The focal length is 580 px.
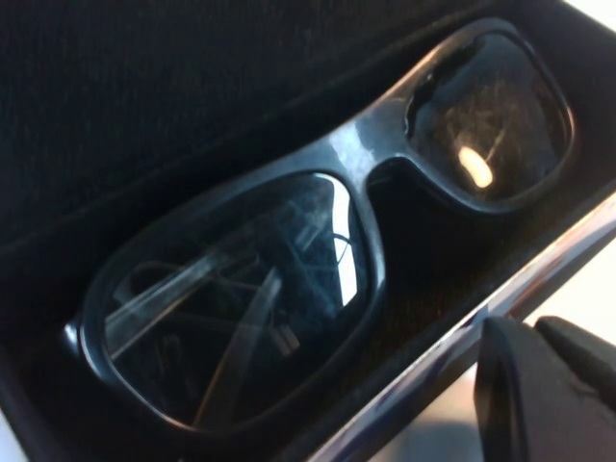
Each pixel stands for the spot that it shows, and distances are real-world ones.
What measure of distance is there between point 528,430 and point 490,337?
3.5 centimetres

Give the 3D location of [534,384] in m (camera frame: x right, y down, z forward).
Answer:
(0.034, 0.021, 0.085)

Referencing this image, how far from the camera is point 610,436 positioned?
0.072 m

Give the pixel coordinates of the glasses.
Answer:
(366, 164)

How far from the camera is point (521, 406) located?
8.0 cm

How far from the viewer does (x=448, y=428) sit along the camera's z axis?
0.136 m

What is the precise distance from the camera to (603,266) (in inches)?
6.34

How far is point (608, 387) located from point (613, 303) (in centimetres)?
7.9

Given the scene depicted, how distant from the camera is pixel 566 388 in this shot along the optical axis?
0.084m

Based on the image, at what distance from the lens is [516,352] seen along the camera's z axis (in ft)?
0.312

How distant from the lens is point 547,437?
0.072 m

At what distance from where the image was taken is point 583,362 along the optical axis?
0.092 metres

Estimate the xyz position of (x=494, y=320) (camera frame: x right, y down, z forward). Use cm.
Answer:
(3.6, 1.5, 11.0)
